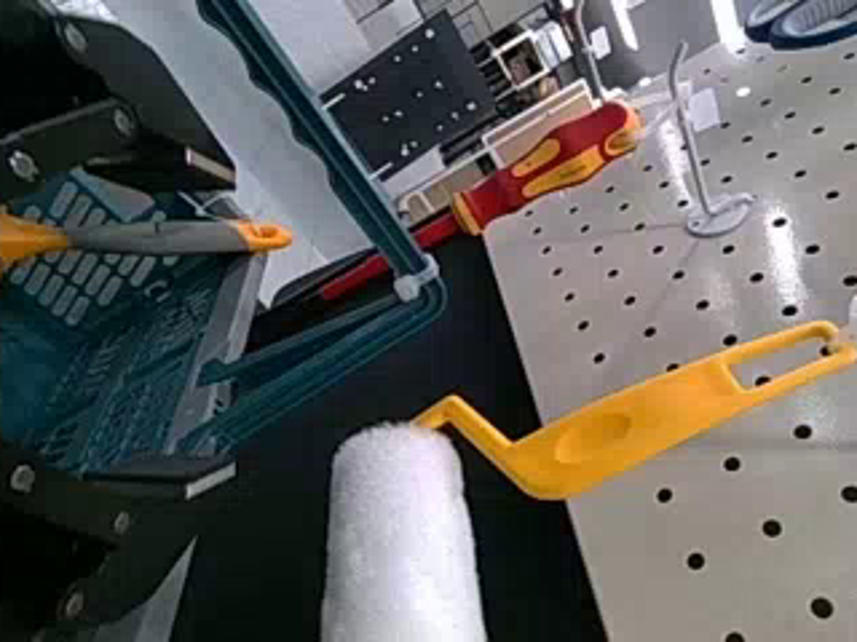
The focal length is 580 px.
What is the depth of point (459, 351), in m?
0.40
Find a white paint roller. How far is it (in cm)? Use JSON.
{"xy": [400, 595], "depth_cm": 14.3}
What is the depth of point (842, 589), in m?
0.18
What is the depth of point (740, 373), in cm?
25.4
